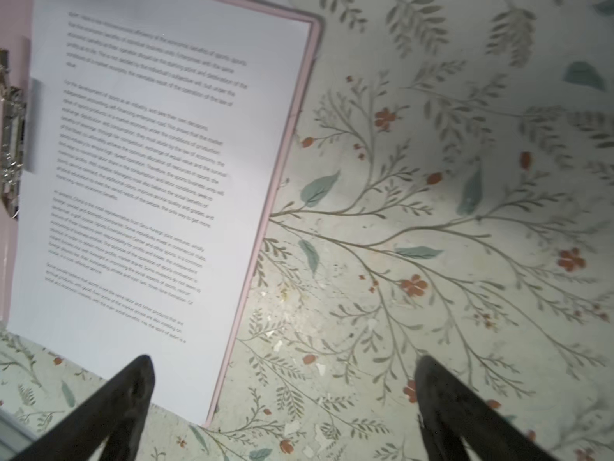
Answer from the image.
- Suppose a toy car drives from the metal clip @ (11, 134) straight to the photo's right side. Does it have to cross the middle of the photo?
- Yes
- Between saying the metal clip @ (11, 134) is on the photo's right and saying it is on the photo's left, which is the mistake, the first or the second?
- The first
